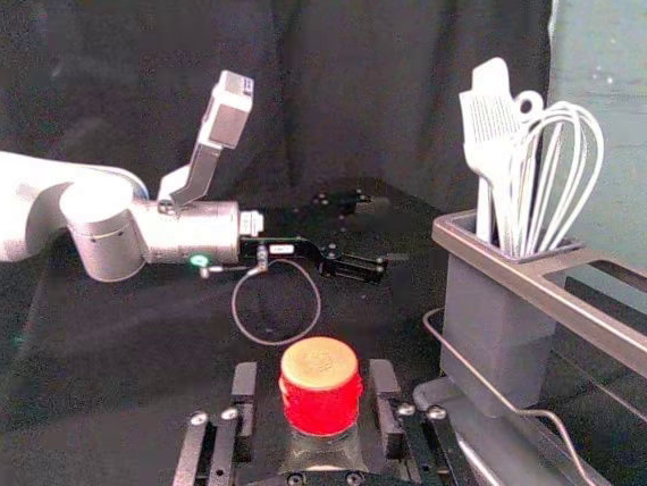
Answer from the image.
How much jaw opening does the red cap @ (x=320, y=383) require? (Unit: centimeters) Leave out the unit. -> 3.1
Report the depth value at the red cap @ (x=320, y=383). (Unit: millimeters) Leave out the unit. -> 157
